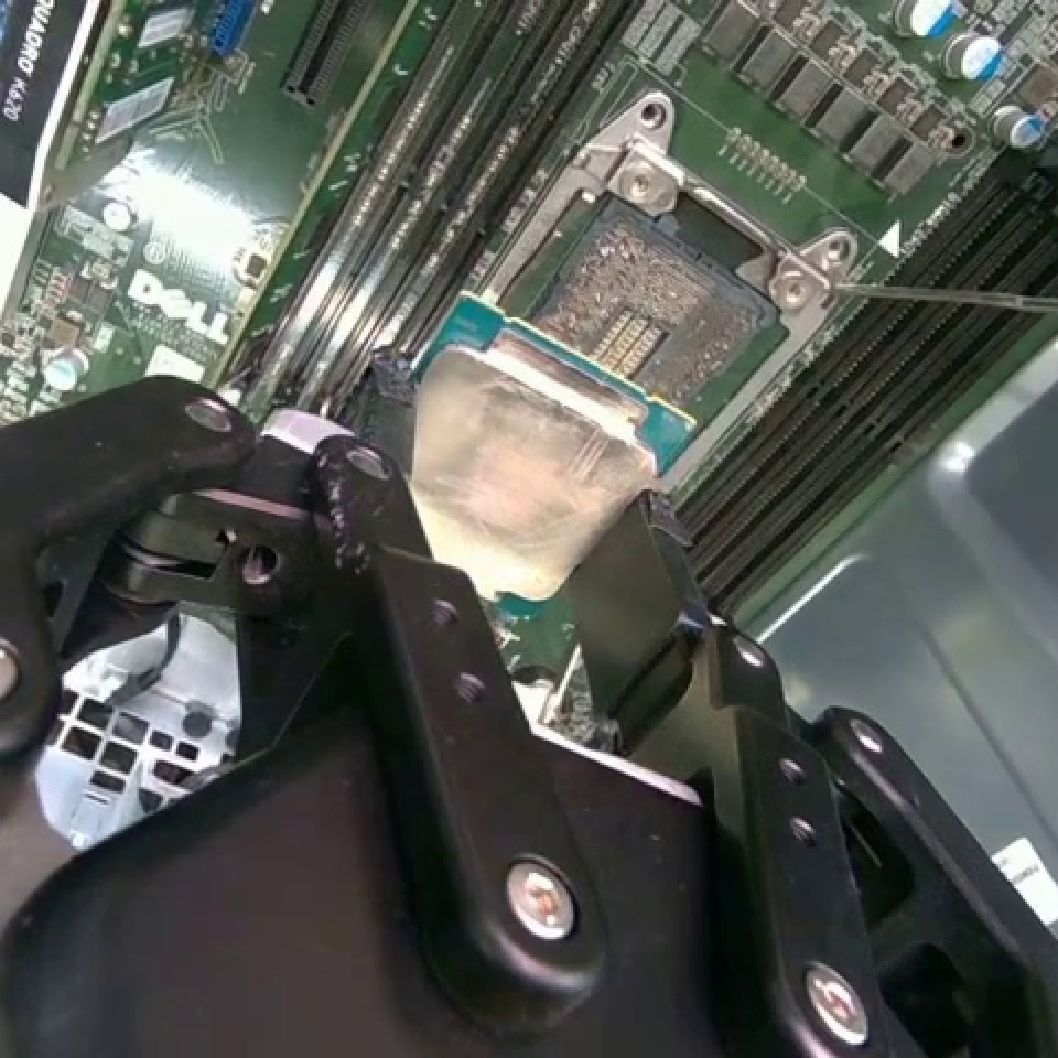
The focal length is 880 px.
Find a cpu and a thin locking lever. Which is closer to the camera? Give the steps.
Cpu: at (530, 441), depth ≈ 14.3 cm
Thin locking lever: at (988, 298), depth ≈ 20.6 cm
Depths: 14.3 < 20.6
Closer to the camera: cpu
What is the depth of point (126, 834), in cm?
6.1
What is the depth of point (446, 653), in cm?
8.1
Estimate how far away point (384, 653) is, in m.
0.08
